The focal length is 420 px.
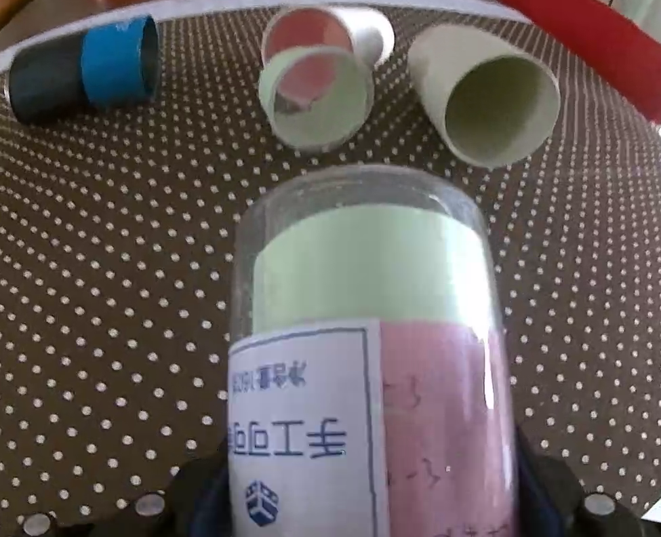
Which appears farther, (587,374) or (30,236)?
(30,236)

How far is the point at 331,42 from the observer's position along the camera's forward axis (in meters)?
0.248

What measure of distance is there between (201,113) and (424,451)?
0.278 m

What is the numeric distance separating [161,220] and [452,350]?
18.5 centimetres

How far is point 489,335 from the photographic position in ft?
0.279

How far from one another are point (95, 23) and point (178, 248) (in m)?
0.426

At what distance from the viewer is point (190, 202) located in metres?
0.224

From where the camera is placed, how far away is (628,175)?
30.3 centimetres

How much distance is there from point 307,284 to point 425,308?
2.4cm

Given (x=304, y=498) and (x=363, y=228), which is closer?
(x=304, y=498)

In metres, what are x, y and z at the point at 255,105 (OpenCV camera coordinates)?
(-0.056, -0.119, 0.284)

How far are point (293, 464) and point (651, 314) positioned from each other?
25.7cm

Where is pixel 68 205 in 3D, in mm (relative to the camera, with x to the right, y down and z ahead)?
(-161, -42, 217)

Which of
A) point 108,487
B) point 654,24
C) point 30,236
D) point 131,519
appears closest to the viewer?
point 131,519

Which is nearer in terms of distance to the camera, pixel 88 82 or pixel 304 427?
pixel 304 427

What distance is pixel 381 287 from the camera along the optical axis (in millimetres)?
81

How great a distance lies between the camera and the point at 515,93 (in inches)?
9.94

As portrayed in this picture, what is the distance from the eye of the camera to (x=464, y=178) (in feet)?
0.857

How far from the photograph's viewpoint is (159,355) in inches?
6.73

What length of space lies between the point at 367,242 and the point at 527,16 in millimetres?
875

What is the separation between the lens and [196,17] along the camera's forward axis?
0.395 meters

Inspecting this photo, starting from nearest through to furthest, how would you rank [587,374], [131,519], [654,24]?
[131,519] → [587,374] → [654,24]

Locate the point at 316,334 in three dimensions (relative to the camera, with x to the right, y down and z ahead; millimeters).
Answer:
(-3, 13, 79)
